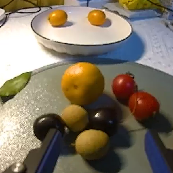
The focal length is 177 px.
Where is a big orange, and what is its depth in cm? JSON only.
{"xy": [82, 83], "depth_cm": 16.2}
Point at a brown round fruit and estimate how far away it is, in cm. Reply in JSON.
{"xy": [91, 144], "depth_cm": 13.2}
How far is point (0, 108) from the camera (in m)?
0.165
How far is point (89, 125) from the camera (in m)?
0.157
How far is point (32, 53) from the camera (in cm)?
25.2
